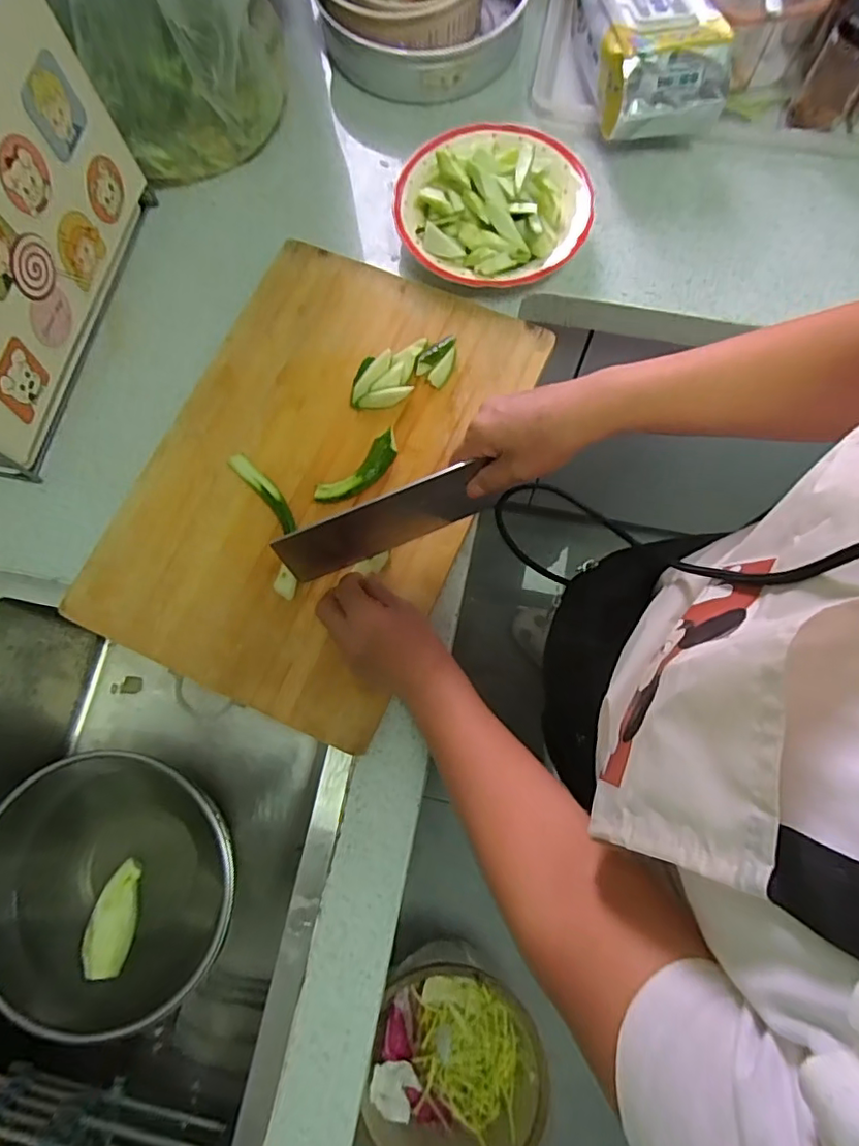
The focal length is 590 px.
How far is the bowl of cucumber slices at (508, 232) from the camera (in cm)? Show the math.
Opposite edges: (392, 208), (594, 208)
Actual size ≈ 21.3 cm
Size in pixels = 594 - 392 = 202 px
Depth = focal length * actual size / size in pixels = 590 * 21.3 / 202 = 62.2 cm
